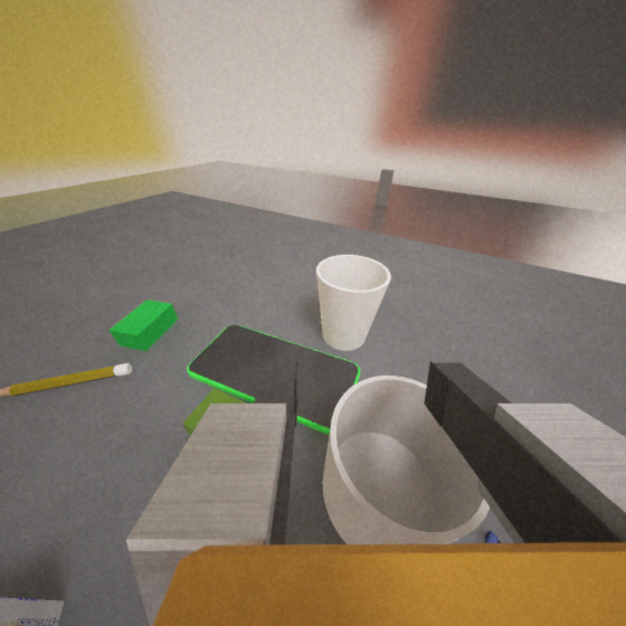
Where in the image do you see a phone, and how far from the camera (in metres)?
(249, 358), 0.253 metres

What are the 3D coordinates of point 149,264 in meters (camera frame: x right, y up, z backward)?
(-0.275, 0.082, -0.414)

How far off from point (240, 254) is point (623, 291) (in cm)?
63.0

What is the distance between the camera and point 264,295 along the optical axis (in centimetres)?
35.3

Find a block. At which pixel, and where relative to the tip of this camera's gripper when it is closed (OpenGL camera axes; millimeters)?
[144, 325], offset (-204, 20, -143)

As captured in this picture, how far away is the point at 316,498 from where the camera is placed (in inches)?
6.69

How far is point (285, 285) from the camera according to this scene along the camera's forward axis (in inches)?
14.77

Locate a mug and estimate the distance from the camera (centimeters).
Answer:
(396, 470), 18.1 centimeters

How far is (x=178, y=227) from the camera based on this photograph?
0.54 meters

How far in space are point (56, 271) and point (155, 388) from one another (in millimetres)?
330

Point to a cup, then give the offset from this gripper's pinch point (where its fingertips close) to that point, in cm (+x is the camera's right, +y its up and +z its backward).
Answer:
(349, 305), offset (0.9, 4.1, -10.5)

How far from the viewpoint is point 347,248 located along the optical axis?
48.3 centimetres

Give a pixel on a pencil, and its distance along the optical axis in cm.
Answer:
(66,380), 22.6 cm

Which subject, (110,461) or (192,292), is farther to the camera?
(192,292)

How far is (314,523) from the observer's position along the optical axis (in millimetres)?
159

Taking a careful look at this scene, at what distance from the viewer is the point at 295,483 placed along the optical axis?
17.6cm

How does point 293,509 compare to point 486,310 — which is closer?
point 293,509

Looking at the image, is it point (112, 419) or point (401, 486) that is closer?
point (401, 486)

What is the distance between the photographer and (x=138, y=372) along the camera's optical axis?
245 mm

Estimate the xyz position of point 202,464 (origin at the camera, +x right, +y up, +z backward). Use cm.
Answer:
(-2.5, -3.4, -5.5)

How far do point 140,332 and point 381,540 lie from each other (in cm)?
26.7

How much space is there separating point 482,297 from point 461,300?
0.04 m
